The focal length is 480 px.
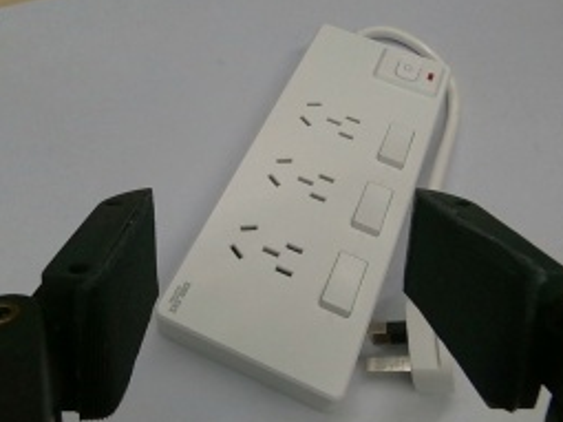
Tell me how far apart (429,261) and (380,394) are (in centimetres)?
13.6

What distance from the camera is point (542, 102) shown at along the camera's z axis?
1.057 ft

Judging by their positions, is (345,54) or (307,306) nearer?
(307,306)

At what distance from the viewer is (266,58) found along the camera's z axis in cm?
32.0

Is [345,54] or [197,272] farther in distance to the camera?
[345,54]

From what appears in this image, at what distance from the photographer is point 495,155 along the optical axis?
294 mm

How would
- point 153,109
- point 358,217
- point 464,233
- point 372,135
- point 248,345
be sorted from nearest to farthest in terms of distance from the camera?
point 464,233 → point 248,345 → point 358,217 → point 372,135 → point 153,109

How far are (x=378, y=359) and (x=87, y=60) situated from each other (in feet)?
0.82

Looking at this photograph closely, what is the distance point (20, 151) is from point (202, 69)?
121mm

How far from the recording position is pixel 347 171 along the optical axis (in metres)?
0.25

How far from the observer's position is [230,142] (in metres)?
0.28

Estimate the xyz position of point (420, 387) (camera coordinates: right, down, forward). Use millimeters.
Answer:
(58, 74, 202)

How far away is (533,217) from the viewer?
0.27 metres

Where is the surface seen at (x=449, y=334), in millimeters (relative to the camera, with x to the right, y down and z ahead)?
(33, 24, 95)

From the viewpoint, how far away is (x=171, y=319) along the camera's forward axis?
0.20 meters

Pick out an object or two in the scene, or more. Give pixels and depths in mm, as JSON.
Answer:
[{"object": "strip", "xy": [303, 211], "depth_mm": 233}]

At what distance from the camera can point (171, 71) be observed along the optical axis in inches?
12.06

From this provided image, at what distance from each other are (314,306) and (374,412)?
0.179 feet
